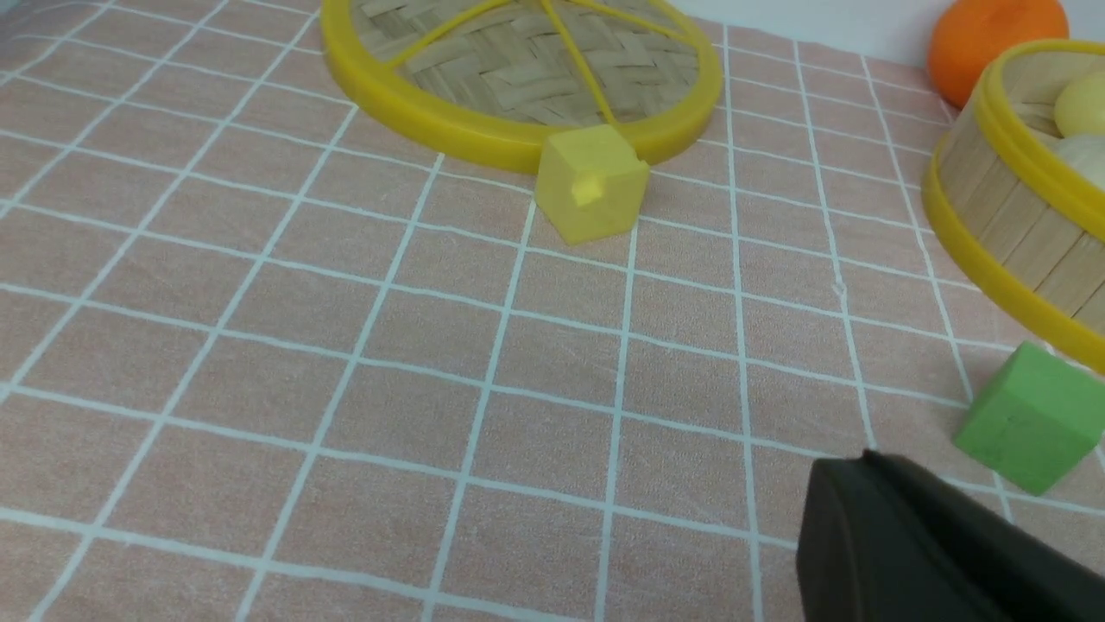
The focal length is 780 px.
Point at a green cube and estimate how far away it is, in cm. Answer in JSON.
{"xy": [1027, 419], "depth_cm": 29.3}
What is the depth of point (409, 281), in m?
0.322
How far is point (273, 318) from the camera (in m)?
0.294
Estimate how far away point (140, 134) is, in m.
0.355
